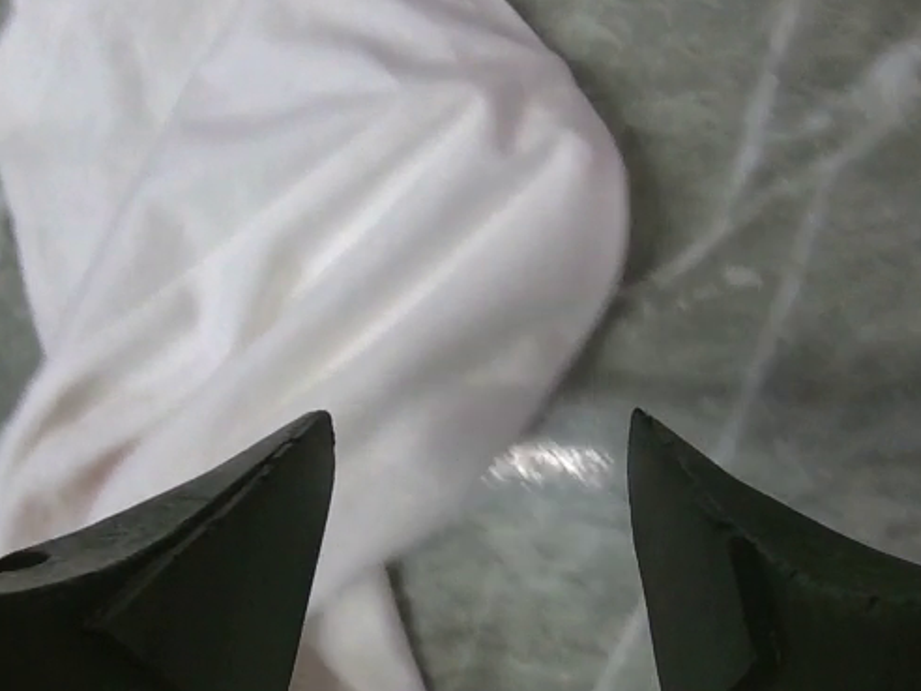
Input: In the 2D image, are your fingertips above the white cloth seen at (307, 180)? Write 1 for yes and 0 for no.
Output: 0.
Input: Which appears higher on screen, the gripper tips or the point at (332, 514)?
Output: In the shot, the gripper tips appear higher than the point at (332, 514).
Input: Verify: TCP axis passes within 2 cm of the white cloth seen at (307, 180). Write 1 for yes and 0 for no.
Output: 0
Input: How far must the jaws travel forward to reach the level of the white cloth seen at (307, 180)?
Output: The white cloth seen at (307, 180) is 2.4 in ahead.
